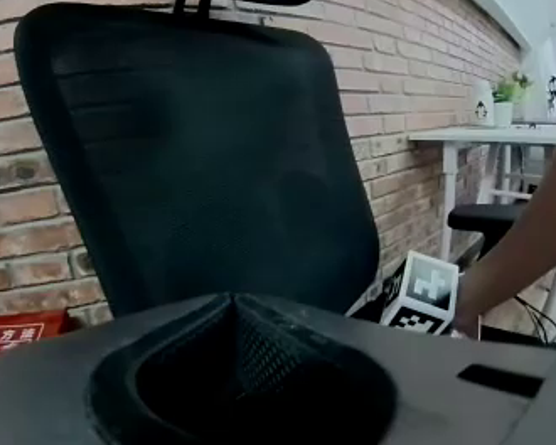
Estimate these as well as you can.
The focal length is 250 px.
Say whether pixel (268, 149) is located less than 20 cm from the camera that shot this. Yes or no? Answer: no
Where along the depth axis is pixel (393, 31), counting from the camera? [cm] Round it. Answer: 78
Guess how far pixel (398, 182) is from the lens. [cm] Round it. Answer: 93
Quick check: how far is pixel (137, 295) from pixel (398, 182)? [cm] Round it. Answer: 94
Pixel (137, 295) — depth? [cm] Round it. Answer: 26
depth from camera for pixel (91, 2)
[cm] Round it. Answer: 29
